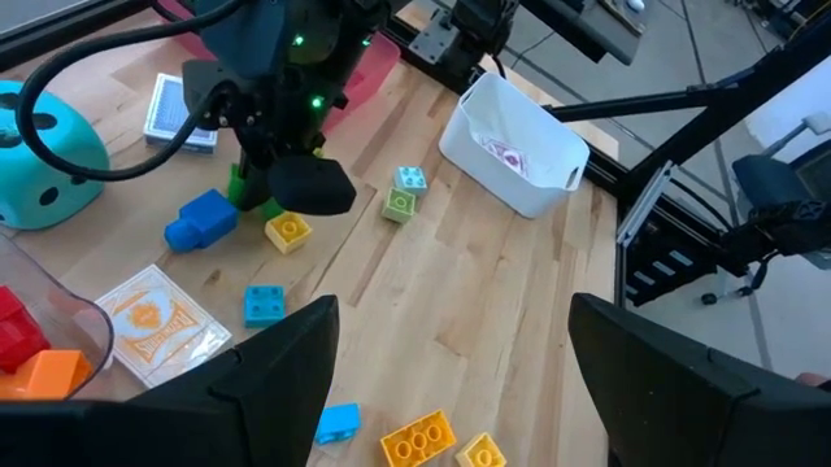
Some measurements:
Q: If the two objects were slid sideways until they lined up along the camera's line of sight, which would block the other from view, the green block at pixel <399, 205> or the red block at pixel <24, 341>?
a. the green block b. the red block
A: b. the red block
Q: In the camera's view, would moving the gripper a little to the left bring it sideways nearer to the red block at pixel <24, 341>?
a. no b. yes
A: b. yes
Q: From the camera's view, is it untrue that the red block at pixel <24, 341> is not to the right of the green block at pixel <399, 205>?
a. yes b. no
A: b. no
